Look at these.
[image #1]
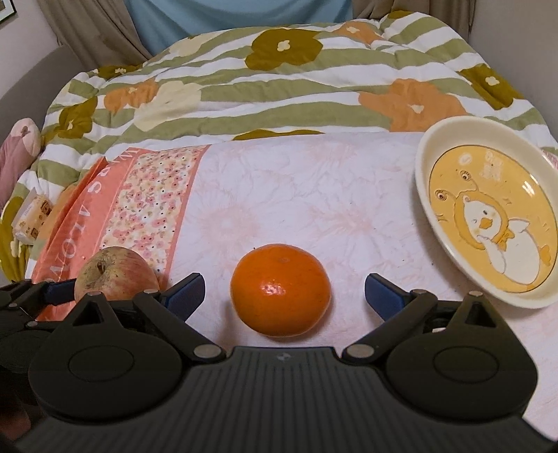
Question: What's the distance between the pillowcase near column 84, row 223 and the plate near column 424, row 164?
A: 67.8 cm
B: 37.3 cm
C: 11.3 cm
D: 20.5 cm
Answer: B: 37.3 cm

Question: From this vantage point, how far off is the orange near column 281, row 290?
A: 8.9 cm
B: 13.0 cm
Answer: B: 13.0 cm

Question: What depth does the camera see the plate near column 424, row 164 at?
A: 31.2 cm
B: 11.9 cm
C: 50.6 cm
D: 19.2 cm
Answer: D: 19.2 cm

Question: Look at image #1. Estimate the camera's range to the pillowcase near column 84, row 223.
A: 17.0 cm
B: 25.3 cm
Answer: B: 25.3 cm

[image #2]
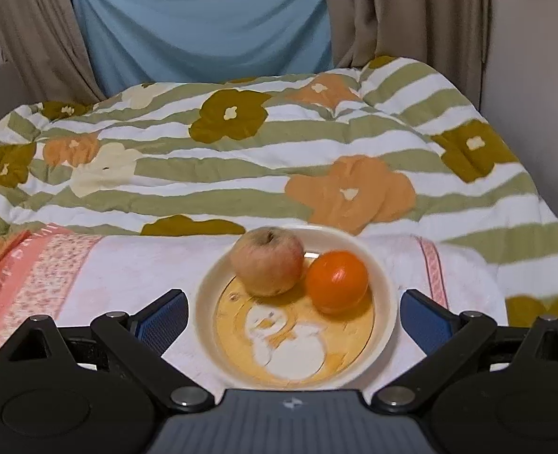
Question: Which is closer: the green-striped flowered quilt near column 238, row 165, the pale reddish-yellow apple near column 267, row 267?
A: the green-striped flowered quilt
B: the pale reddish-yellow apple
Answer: B: the pale reddish-yellow apple

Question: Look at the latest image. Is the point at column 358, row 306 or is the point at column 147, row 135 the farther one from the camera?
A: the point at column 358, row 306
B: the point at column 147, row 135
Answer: B: the point at column 147, row 135

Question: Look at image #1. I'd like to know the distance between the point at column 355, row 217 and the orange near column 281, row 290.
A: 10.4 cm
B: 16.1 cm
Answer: A: 10.4 cm

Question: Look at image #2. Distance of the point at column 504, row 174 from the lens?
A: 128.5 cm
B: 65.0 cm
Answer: B: 65.0 cm

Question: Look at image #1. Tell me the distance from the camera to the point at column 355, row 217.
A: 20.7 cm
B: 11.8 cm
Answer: A: 20.7 cm

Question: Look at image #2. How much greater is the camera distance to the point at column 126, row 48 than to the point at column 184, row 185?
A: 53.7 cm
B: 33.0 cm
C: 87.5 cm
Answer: A: 53.7 cm

